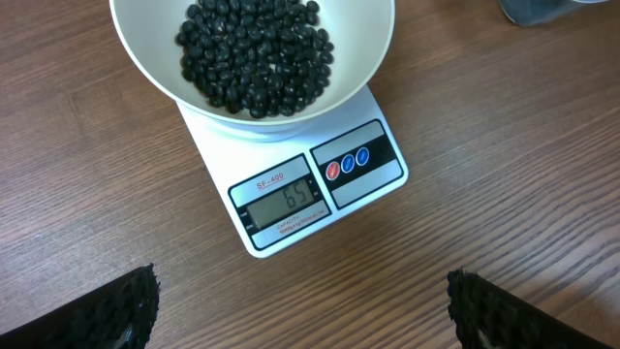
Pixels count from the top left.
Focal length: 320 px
Is the point at (441, 177) nearer to the point the photo was taken from than the point at (274, 330)? Return a boolean.
Answer:
False
What's the camera depth reading for the point at (15, 48), in centimeters? Leave out the unit.
Answer:
26
please estimate depth for the point at (514, 27)
[centimeters] Leave out the unit.
Answer:
33
Is the point at (507, 34) more in the foreground than the point at (336, 179)? Return a boolean.
Answer:
False
Camera-to-point at (376, 209) range, in centimeters? Leave out the unit.
Answer:
28
